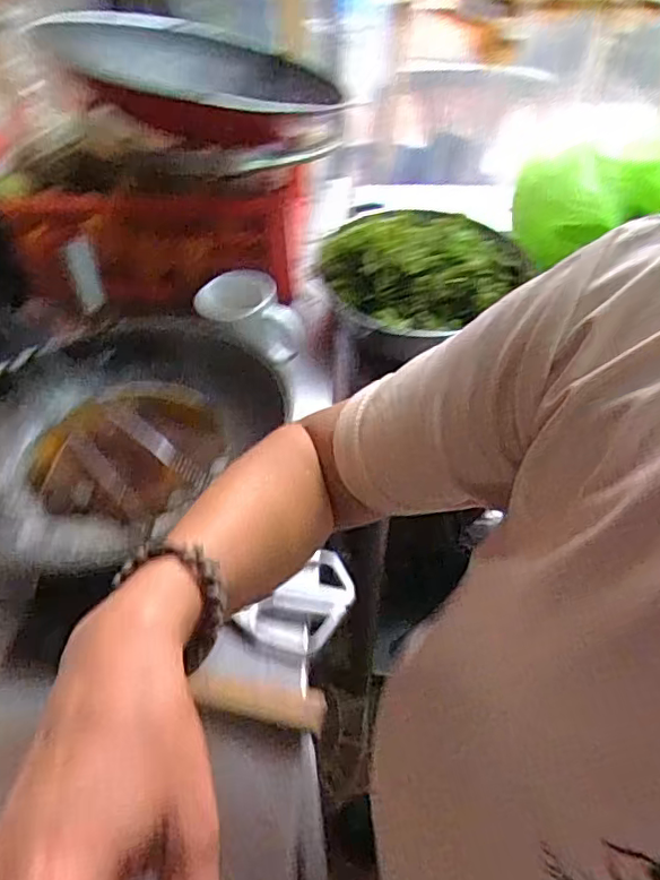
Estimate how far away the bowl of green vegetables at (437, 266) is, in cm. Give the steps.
Endpoints: (316, 263), (530, 277)
True span ≈ 26.2 cm
Apparent span = √((530 − 316)² + (277 − 263)²) = 214 px
Focal length ≈ 630 px
Depth = focal length × true span / apparent span = 630 × 26.2 / 214 = 77.1 cm
